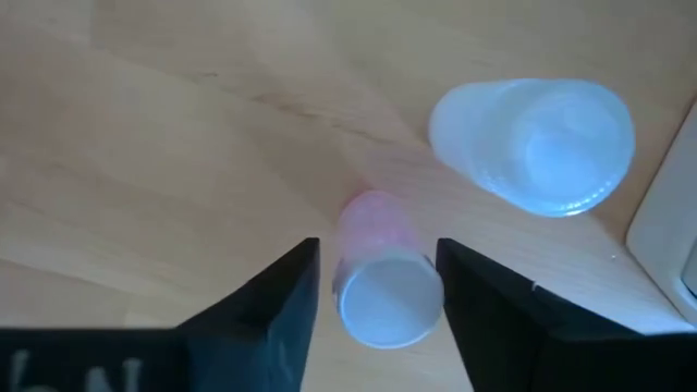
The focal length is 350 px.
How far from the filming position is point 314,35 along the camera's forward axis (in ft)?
0.423

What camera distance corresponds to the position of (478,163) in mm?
94

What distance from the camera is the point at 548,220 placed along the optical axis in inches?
5.98

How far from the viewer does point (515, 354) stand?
6.7 cm

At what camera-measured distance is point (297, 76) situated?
133 millimetres

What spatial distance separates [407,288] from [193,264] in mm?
105

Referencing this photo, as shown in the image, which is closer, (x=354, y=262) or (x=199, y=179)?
(x=354, y=262)

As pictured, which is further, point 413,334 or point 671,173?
point 671,173

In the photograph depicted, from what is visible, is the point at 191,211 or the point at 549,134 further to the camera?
the point at 191,211

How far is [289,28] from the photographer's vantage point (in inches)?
5.04

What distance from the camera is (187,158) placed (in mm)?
140

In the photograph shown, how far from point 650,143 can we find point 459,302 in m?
0.120

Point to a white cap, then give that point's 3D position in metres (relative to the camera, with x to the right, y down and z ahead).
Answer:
(390, 301), at (0.011, 0.027, 0.087)

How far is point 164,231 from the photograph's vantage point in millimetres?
147

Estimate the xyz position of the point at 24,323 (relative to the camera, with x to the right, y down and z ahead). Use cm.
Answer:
(-14.5, 5.9, 15.7)

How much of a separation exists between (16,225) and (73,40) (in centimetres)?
8.1

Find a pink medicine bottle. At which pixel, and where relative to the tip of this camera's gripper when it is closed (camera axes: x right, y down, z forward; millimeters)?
(379, 280), offset (-3, 3, -23)

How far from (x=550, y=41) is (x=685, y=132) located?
0.215ft

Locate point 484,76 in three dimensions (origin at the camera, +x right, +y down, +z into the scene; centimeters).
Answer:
(5.2, -4.5, 13.5)
